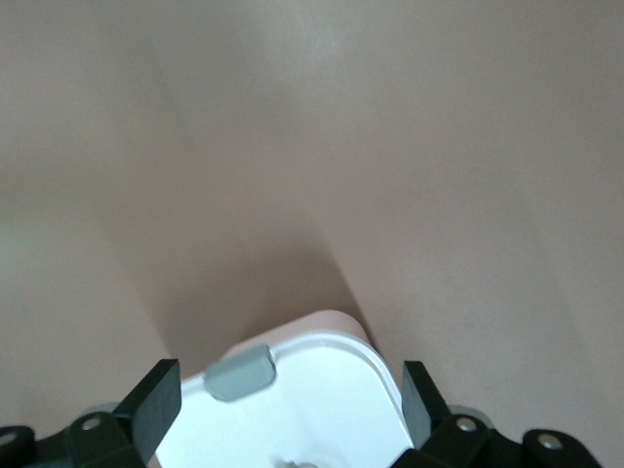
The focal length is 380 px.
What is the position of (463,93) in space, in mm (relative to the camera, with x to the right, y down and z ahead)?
(167, -163, 422)

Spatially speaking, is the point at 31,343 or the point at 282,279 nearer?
the point at 282,279

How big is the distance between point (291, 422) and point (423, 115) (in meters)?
0.350

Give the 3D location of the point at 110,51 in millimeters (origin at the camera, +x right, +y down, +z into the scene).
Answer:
(-245, -224, 449)

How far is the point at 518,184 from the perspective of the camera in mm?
431

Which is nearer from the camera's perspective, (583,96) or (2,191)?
(583,96)

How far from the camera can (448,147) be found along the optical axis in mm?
432

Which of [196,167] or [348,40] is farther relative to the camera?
[196,167]

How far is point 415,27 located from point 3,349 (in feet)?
2.234

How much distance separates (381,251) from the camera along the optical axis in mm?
457

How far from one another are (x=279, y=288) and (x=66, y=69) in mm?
373

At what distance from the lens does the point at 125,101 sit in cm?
45.6

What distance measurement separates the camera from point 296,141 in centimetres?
44.6

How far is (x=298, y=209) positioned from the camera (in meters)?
0.458

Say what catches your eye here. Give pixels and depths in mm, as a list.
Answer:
- clip (240,370): 323 mm

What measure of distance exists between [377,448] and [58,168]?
49.3 cm

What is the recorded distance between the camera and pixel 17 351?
52.3cm

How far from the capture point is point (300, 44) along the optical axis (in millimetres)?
429
